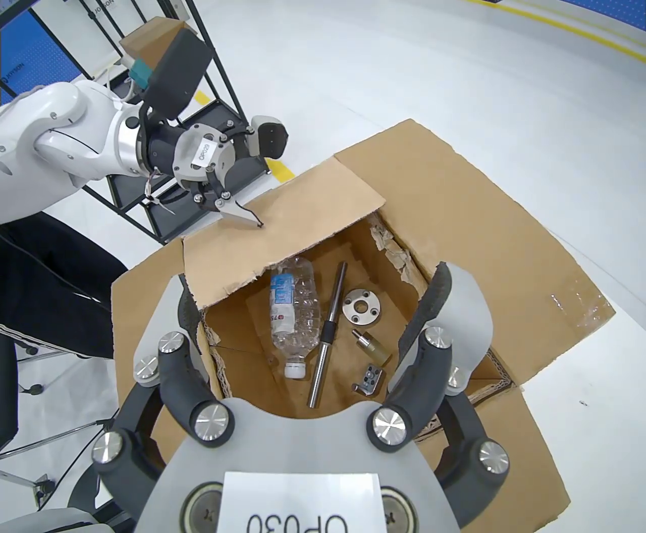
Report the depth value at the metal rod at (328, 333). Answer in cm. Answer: 36.1 centimeters.
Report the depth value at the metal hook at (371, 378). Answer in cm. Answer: 32.6 centimeters.
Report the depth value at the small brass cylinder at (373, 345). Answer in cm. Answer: 34.4 centimeters.
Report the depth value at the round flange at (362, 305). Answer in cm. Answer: 37.6 centimeters.
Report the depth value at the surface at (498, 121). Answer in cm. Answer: 128.0 centimeters.
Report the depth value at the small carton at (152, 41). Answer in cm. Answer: 72.5 centimeters.
